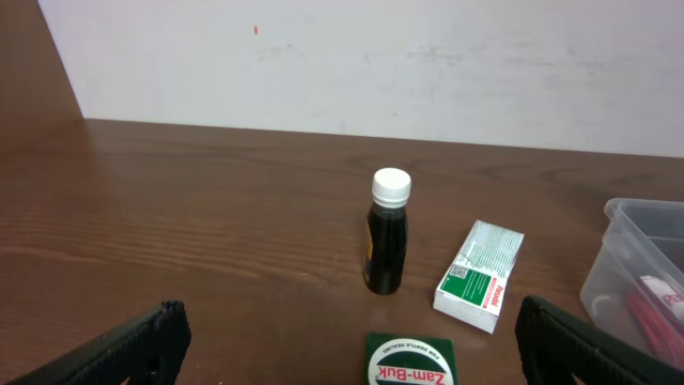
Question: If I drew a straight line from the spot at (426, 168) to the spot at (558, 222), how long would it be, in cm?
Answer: 18.7cm

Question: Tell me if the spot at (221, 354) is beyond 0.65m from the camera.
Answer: no

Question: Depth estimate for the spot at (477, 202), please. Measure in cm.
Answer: 44.8cm

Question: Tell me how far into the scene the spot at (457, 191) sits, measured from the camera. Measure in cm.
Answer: 47.0cm

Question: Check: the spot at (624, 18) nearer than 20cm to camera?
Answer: no

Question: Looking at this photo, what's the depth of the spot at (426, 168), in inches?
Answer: 20.7in

